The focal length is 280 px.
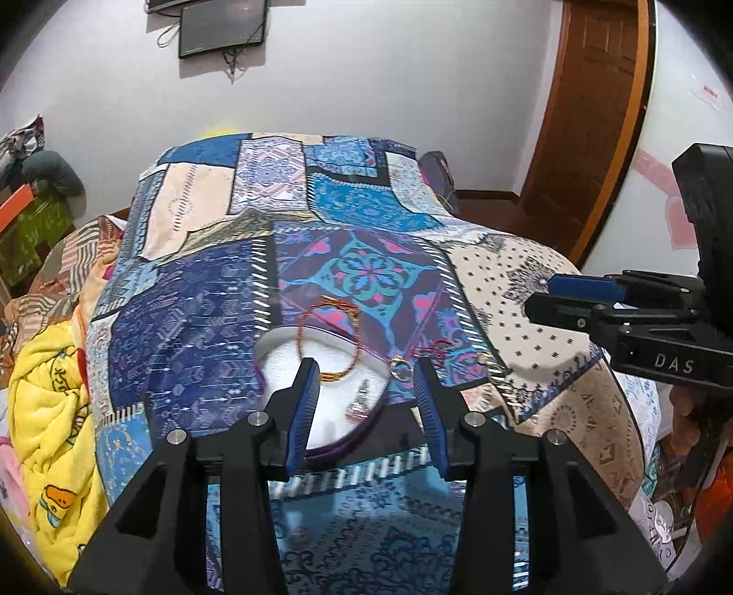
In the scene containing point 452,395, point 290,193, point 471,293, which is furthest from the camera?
point 290,193

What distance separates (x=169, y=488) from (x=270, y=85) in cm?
147.3

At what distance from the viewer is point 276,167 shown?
1.961 ft

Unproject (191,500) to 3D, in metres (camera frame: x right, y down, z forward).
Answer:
(-0.045, 0.052, 0.046)

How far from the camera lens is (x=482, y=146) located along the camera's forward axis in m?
1.640

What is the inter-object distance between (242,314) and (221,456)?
0.197m

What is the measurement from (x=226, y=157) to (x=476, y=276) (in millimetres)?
624

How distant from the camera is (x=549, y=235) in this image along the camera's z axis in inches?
68.09

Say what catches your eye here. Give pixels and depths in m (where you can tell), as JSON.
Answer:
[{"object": "beaded bracelet", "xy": [320, 334]}, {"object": "white-lined jewelry box", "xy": [284, 362], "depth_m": 0.195}, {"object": "patchwork bedspread", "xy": [220, 321], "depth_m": 0.231}, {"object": "small ring", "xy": [401, 370]}]

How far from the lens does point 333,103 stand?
1181 millimetres

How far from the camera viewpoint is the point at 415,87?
48.34 inches

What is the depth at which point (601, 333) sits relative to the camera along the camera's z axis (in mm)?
99

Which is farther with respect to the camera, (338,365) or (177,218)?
(177,218)

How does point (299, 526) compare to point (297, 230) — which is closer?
point (299, 526)

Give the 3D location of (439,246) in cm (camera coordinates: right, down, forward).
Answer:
(9.1, -6.3, 35.3)

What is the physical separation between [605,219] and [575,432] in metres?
1.167

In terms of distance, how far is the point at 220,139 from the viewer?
0.594m

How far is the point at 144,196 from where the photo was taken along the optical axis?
42.5 cm
